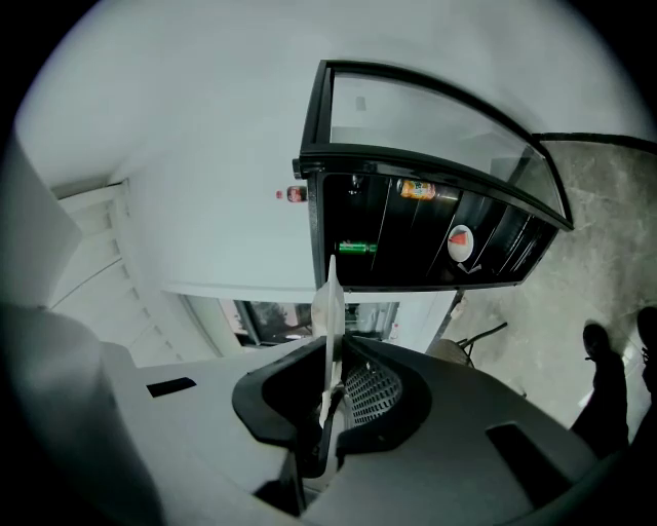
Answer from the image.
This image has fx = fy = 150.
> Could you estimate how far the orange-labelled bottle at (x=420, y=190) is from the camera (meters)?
I'd say 0.404 m.
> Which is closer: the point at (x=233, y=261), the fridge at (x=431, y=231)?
the fridge at (x=431, y=231)
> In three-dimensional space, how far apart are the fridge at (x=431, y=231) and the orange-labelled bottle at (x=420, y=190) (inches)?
Roughly 10.3 in.
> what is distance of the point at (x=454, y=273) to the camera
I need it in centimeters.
Looks like 50.0 cm.
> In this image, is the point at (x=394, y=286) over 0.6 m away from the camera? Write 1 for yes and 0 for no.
0
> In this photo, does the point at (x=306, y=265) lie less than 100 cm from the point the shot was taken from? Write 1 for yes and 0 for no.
1
